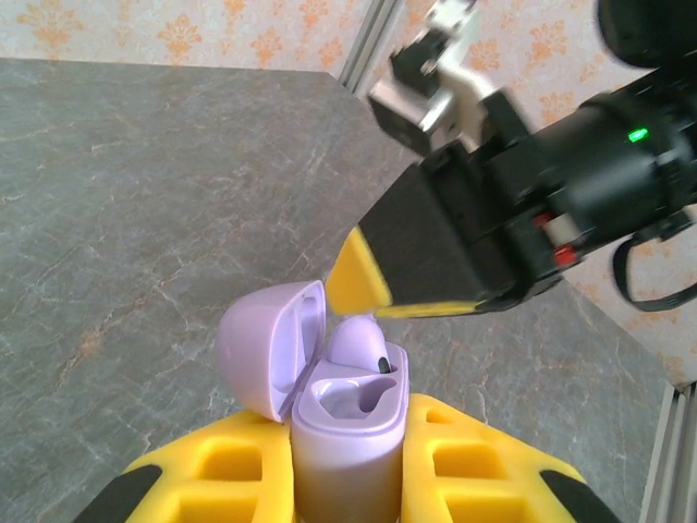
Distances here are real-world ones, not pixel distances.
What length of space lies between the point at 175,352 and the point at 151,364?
18 millimetres

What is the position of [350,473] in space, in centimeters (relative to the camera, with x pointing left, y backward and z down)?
(-0.1, -6.8, 3.3)

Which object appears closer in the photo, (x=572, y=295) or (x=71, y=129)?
(x=71, y=129)

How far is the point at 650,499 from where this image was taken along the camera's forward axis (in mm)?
393

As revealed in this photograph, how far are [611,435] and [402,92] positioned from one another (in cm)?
41.0

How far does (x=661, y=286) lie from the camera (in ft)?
1.916

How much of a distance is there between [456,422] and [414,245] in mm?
94

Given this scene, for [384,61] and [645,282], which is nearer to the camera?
[645,282]

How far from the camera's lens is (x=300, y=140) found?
0.565 metres

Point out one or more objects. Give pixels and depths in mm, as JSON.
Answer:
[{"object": "lilac charging case", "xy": [346, 430], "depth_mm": 67}]

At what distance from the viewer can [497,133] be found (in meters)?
0.150

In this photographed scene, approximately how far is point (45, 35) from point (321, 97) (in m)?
0.370

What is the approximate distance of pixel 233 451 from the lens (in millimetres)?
69

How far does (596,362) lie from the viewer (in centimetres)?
50.0

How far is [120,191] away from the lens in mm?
371

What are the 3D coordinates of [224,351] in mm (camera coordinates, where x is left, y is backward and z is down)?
(21, -75, 15)

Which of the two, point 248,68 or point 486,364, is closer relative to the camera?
point 486,364

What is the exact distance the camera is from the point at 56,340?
10.39 inches
